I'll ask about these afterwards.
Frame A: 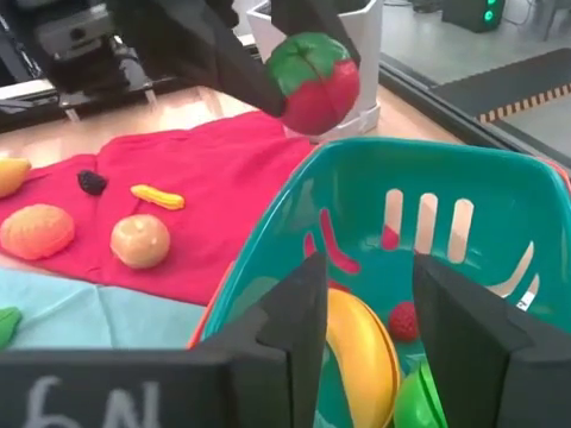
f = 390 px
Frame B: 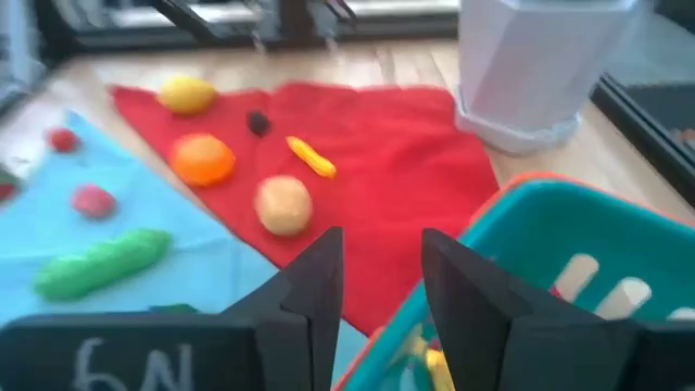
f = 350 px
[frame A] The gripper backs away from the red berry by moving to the left.
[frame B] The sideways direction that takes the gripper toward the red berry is left.
